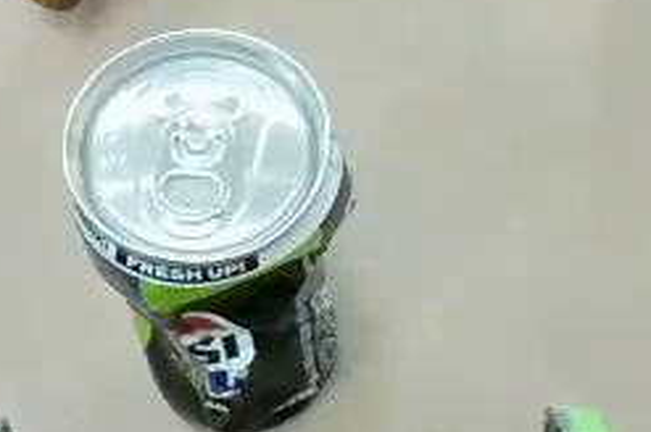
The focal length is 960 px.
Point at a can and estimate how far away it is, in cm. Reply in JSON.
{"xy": [209, 183], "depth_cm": 18.4}
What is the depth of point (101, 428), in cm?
29.1
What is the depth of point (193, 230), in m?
0.181
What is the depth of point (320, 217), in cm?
18.5
